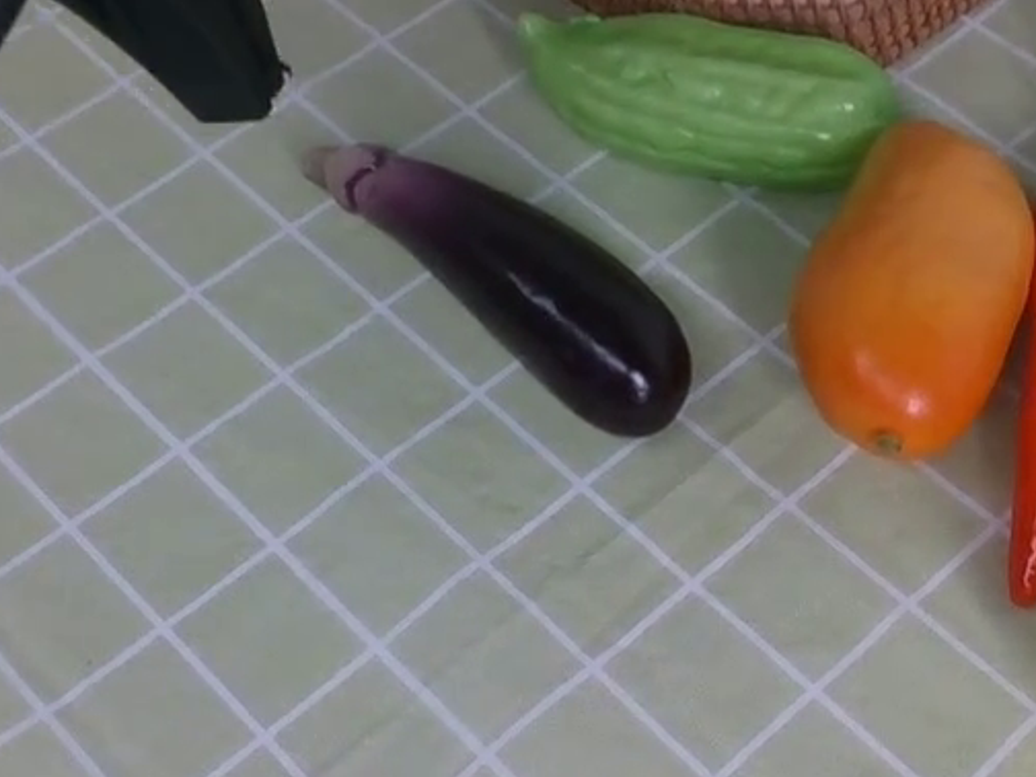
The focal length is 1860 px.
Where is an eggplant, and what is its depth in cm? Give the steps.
Position in the image: (553, 297)
Opposite edges: (470, 311), (552, 219)
Apparent span = √((552 − 470)² + (311 − 219)²) = 123 px
Actual span ≈ 3.8 cm
Distance from the camera = focal length × actual span / apparent span = 1860 × 3.8 / 123 = 57.5 cm
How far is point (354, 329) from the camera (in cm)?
60.0
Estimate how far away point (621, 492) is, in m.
0.56
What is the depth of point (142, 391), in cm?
58.8
